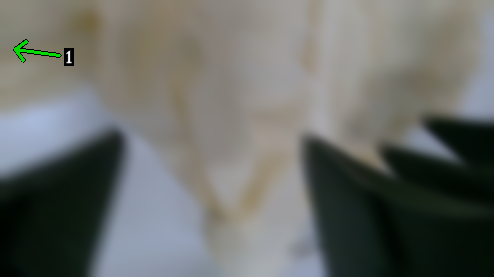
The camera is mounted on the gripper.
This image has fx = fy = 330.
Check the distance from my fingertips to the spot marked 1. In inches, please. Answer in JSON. {"answer_in": 4.9}
